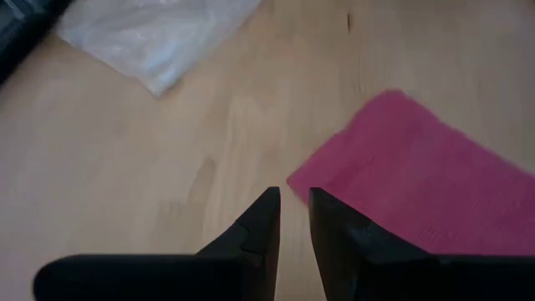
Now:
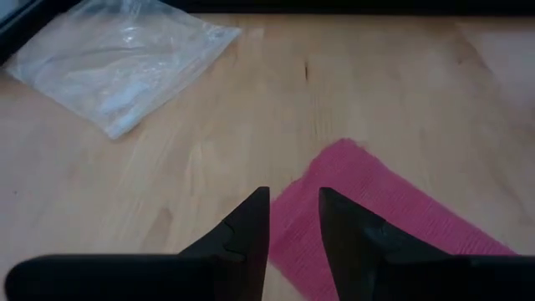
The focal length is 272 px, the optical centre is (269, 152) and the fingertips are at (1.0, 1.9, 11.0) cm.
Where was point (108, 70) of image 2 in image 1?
[147, 28]
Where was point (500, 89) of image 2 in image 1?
out of view
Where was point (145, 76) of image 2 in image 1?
[182, 32]
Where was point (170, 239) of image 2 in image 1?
[214, 187]
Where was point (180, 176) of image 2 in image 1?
[221, 129]
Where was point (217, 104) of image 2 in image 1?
[254, 58]
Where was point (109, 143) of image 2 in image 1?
[152, 99]
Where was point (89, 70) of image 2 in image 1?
[130, 29]
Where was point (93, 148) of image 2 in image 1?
[138, 104]
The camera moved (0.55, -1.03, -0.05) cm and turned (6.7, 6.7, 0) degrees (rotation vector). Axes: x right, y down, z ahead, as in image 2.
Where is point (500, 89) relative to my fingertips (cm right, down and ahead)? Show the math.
Match in image 1: out of view, so can't triangulate
Depth ≈ 22.8 cm
Right of the camera ≈ 19.7 cm
Down from the camera ≈ -5.4 cm
Offset = (right, down, depth) - fingertips = (19.7, -5.4, 22.8) - (1.0, 1.9, 11.0) = (18.7, -7.3, 11.8) cm
If I closed now, would that point be between the fingertips? no
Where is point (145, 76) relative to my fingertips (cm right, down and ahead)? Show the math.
Match in image 1: (182, 32)
Lens distortion: small
With the camera's turn undone = (182, 32) rotated by (-6.7, -6.7, 0) degrees = (150, 64)
Shift in y = 64 - 76 = -12 px
Pixels from centre = 64 - 152 = -88 px
Depth = (focal length · move down - pixels from centre · move ahead) / shift = (272 · (-1.03) - (-88) · (-0.05)) / (-12) = (-280.16 - 4.4) / (-12) = -284.56 / (-12) = 23.7 cm
Right of the camera = (x - centre x) · depth / focal length = (145 - 269) · 23.7 / 272 = -10.8 cm
Down from the camera = (y - centre y) · depth / focal length = (76 - 152) · 23.7 / 272 = -6.6 cm
Offset = (right, down, depth) - fingertips = (-10.8, -6.6, 23.7) - (1.0, 1.9, 11.0) = (-11.8, -8.5, 12.7) cm
If I closed now, would that point be between the fingertips? no
